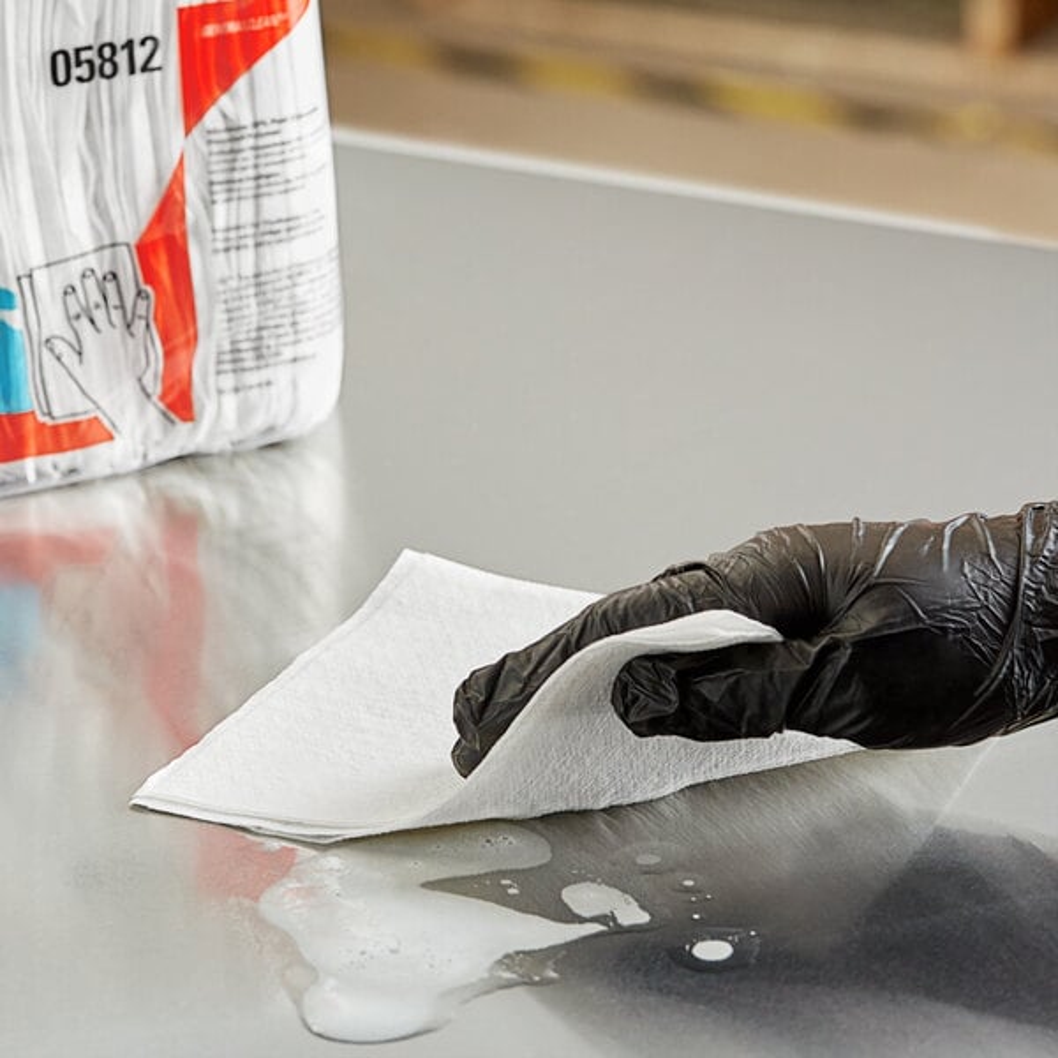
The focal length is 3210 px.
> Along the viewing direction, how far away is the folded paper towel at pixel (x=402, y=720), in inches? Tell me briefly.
The z-distance from the camera to the folded paper towel at pixel (x=402, y=720) is 40.0 in.
